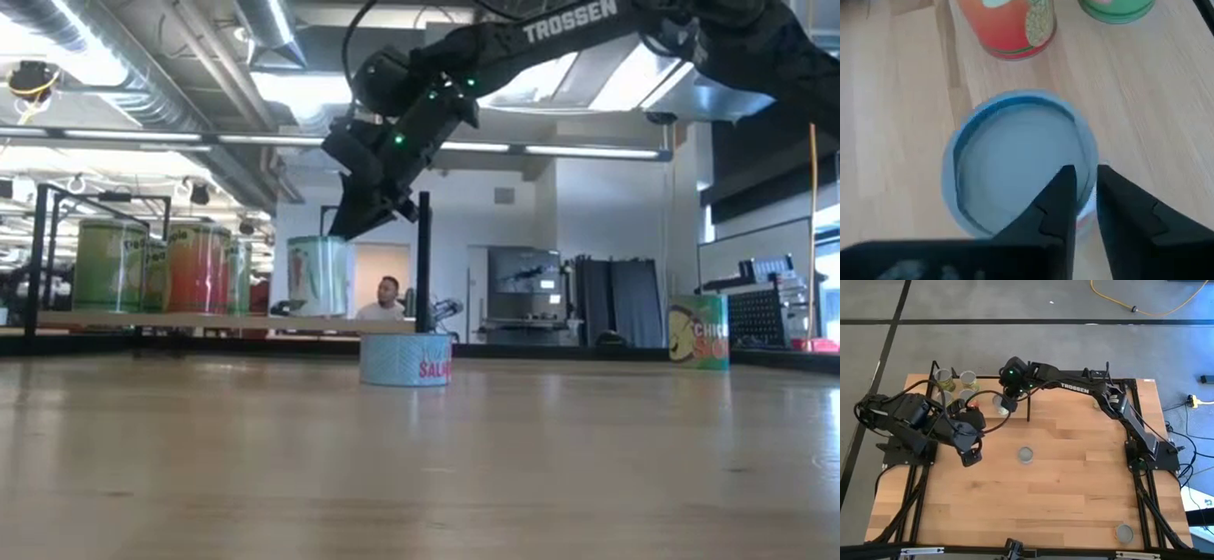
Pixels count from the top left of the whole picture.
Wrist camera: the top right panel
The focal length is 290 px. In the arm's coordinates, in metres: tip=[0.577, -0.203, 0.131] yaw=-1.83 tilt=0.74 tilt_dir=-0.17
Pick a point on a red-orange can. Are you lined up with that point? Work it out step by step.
Red-orange can: at (1001, 10)
Going straight down, the gripper lands at: (1086, 181)
Gap right in the picture ≈ -0.050 m
Gap up in the picture ≈ 0.119 m
Picture right, in the arm's axes = (cos(yaw), sin(yaw)) = (cos(-1.83), sin(-1.83)) = (-0.256, -0.967)
Picture up, in the arm's axes = (-sin(yaw), cos(yaw)) = (0.967, -0.256)
Move = gap right × picture right + gap up × picture up = -0.050 × (-0.256, -0.967) + 0.119 × (0.967, -0.256) = (0.128, 0.018) m
Target = tip + move = (0.577, -0.203) + (0.128, 0.018) = (0.705, -0.185) m
Length of the move = √(0.128² + 0.018²) = 0.129 m
Lined up (within 0.02 m)? 0.129 ≥ 0.02, so no
